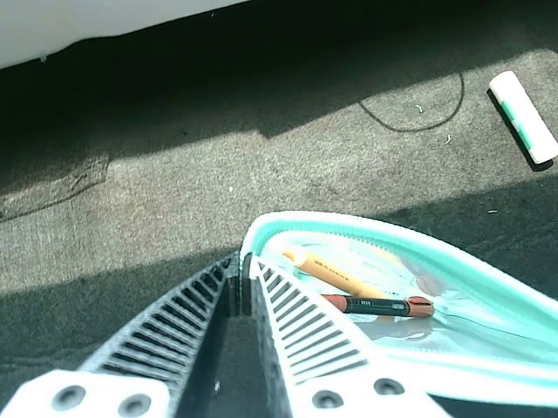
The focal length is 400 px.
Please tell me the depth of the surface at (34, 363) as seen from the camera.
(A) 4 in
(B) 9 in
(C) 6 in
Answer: B
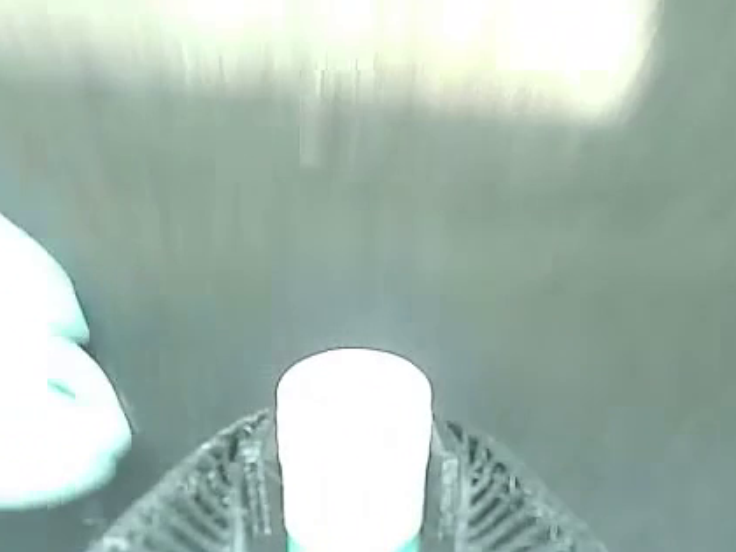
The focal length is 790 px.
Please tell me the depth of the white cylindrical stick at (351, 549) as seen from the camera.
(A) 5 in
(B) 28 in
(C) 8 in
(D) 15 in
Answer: A
